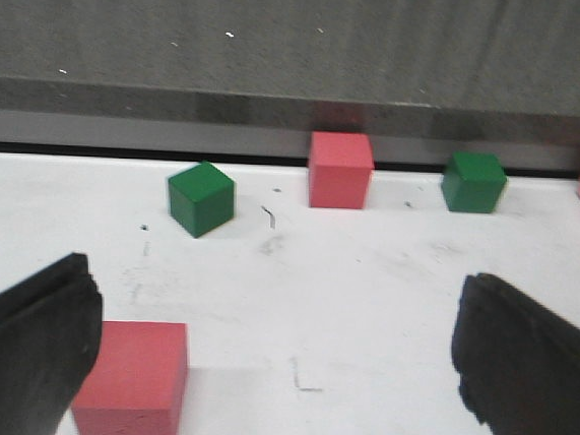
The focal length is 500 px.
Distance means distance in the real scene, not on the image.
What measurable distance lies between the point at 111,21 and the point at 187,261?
1.146 feet

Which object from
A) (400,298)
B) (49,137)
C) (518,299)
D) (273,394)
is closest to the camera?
(518,299)

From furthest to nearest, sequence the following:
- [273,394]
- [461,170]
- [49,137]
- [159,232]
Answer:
[49,137]
[461,170]
[159,232]
[273,394]

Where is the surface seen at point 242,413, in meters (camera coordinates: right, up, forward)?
(-0.034, -0.137, 0.364)

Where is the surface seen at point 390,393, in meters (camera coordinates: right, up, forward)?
(0.075, -0.131, 0.384)

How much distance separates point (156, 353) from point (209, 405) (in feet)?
0.22

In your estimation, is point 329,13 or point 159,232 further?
point 329,13

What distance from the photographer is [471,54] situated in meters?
0.63

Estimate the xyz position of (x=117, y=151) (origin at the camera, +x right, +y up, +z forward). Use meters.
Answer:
(-0.197, 0.075, 0.568)

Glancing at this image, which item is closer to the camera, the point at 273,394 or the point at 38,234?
the point at 273,394

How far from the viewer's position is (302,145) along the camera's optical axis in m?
0.56

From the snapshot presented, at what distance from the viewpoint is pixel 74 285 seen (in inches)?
3.45

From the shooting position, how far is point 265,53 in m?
0.58

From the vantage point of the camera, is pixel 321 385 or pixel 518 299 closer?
pixel 518 299

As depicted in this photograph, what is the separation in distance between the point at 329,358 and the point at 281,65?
332 millimetres

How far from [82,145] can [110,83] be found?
9.3 cm

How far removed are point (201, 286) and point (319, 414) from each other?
14.8 cm

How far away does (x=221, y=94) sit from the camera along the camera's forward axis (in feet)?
1.69

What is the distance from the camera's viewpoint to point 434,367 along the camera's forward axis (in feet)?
1.32

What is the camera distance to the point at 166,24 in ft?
2.04

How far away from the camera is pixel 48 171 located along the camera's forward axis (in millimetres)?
539

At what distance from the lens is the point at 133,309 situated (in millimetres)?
420

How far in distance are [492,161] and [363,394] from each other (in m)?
0.29
